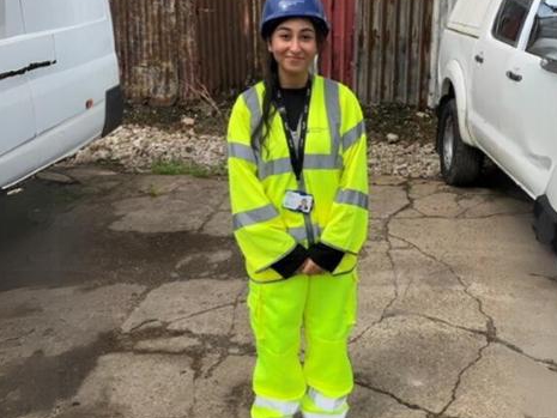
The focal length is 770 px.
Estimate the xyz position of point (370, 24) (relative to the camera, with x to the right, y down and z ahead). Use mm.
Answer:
(1037, -2076, 8658)

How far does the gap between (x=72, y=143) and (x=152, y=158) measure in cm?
205

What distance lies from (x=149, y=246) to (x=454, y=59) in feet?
9.55

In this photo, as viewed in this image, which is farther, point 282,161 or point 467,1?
point 467,1

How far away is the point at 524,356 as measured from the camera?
3.71 meters

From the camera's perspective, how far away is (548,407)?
3.28m

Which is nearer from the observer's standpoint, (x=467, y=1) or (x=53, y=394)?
(x=53, y=394)

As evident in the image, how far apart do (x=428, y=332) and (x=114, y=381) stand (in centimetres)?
157

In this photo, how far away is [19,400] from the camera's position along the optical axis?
3.46m

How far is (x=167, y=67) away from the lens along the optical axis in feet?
29.6

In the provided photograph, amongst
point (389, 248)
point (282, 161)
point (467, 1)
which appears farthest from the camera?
point (467, 1)

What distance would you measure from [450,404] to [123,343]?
64.9 inches

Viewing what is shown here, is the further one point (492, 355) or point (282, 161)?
point (492, 355)

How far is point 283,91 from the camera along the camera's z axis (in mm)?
2678

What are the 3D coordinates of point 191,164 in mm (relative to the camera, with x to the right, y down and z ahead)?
(-822, -418, 7313)

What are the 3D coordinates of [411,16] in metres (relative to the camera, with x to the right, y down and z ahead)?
(1.48, -2.15, 8.57)

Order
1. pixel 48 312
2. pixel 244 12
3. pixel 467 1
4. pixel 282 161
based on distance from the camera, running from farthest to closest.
pixel 244 12 → pixel 467 1 → pixel 48 312 → pixel 282 161

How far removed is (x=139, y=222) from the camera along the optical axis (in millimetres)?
5777

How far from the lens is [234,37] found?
8978 mm

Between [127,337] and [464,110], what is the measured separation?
3.22 metres

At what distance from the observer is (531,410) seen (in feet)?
10.7

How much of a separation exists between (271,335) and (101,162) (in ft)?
16.9

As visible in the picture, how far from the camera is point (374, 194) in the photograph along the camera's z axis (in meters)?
6.34
